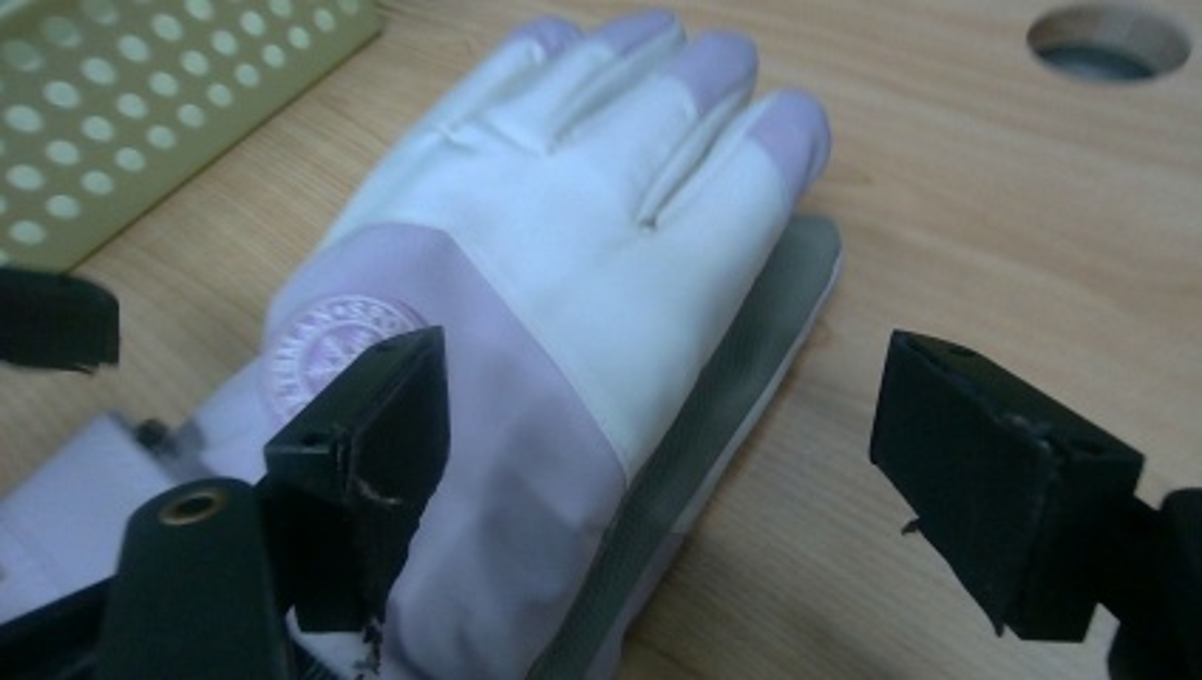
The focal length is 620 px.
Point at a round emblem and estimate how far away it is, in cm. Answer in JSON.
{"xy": [344, 321], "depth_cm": 9.7}
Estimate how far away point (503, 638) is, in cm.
10.4
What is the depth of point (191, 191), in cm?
26.7
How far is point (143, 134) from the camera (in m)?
0.247
